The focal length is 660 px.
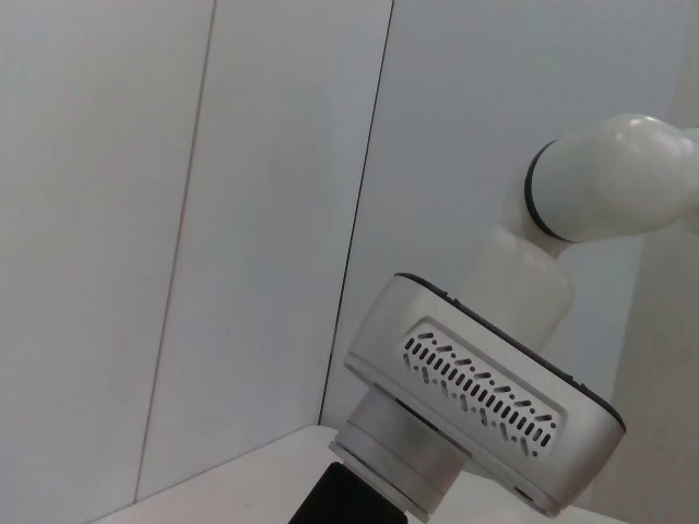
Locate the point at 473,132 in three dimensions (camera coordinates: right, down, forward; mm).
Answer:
(182, -185, 929)

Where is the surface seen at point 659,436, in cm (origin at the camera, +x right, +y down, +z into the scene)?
(43.8, 23.7, 93.0)

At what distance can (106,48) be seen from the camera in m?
0.501

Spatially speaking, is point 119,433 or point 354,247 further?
point 354,247

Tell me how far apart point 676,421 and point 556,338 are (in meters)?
0.214

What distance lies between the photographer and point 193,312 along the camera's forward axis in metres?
0.661

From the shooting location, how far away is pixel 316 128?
832 mm

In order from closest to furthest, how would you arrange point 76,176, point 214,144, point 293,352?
point 76,176 < point 214,144 < point 293,352

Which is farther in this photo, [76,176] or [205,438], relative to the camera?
[205,438]

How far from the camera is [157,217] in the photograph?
58.6 centimetres

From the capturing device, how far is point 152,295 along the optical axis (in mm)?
597

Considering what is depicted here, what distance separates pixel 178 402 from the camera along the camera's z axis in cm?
66.4

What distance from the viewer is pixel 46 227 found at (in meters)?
0.478

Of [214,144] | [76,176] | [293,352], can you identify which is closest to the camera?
[76,176]

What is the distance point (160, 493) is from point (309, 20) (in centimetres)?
54.1

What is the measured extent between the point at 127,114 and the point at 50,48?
0.280ft

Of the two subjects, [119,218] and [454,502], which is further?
[454,502]

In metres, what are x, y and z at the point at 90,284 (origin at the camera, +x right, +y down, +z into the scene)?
(-0.198, 0.015, 0.526)

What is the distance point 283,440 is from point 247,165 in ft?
1.277

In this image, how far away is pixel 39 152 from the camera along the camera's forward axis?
0.462 metres

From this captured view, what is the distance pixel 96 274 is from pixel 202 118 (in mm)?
182

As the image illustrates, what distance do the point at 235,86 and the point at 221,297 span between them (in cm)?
21.5

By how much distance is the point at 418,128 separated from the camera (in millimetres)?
961
